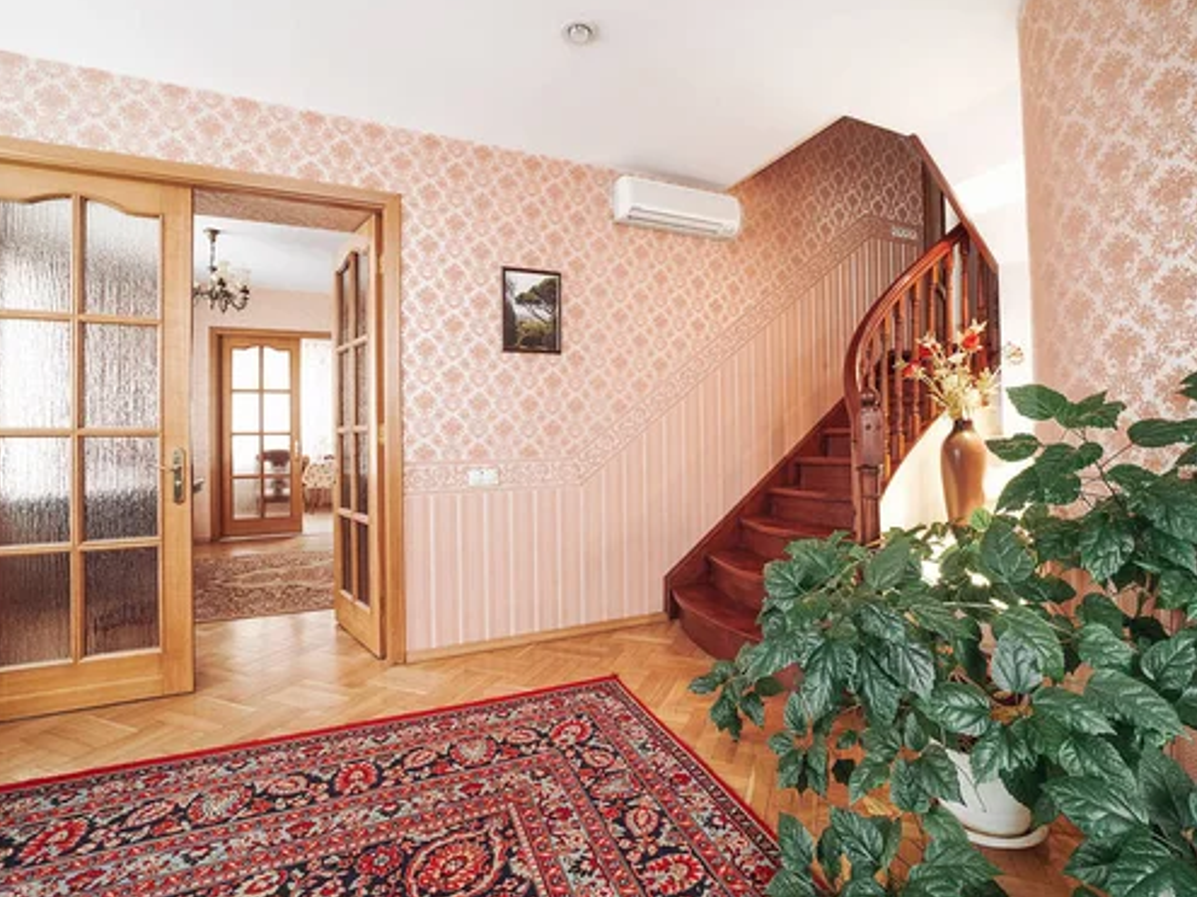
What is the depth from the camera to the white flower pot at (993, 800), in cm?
159.8
